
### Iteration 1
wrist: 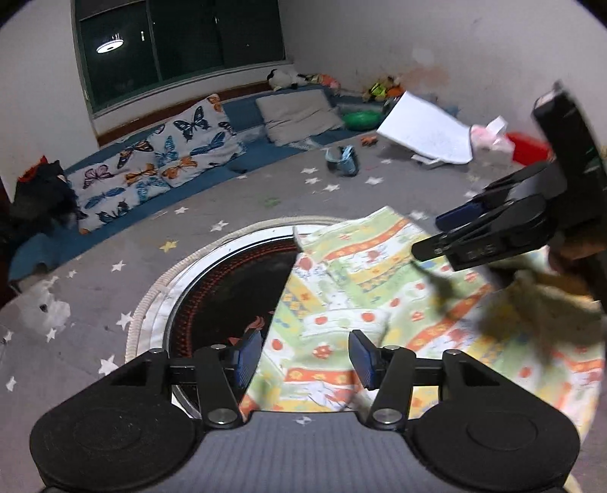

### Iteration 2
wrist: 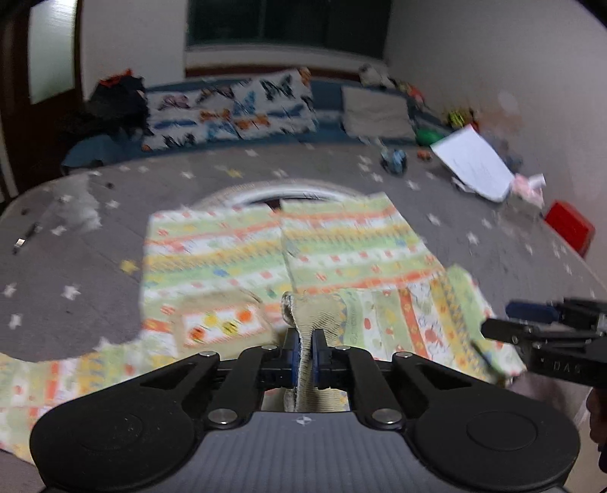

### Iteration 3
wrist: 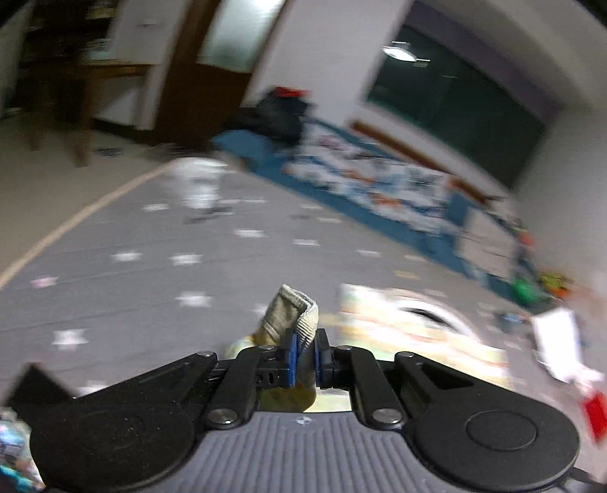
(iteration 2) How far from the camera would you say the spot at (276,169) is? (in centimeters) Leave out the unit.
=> 47.6
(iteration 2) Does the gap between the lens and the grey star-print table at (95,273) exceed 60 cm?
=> no
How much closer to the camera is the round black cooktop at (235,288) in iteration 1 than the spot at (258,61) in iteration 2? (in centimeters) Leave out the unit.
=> 170.7
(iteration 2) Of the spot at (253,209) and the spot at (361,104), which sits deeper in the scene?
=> spot at (361,104)
